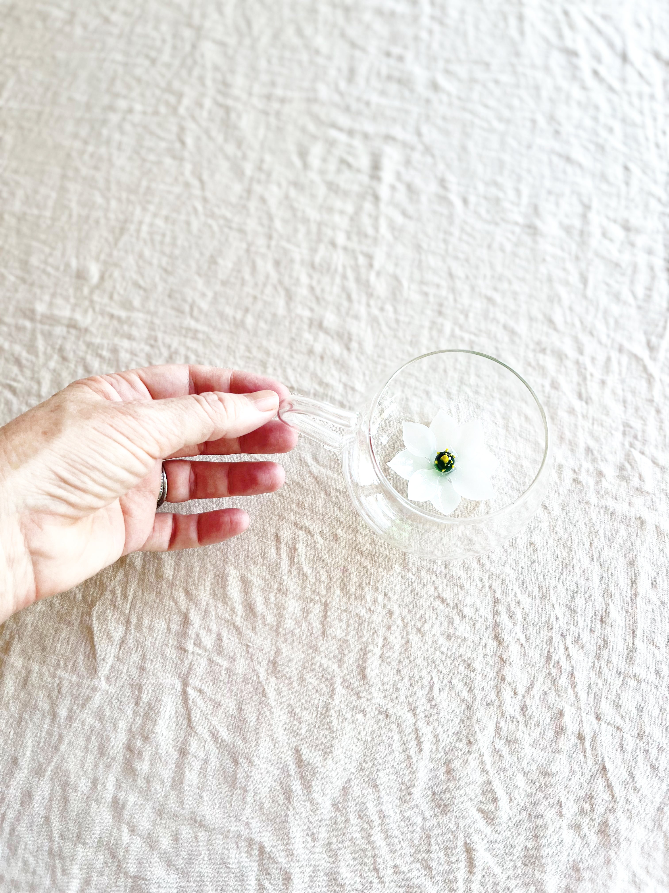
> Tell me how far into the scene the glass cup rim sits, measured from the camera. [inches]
15.6
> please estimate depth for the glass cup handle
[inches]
16.8
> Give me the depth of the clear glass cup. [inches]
17.1
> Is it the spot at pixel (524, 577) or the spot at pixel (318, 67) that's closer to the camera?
spot at pixel (524, 577)
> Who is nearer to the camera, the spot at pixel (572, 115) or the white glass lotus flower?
white glass lotus flower
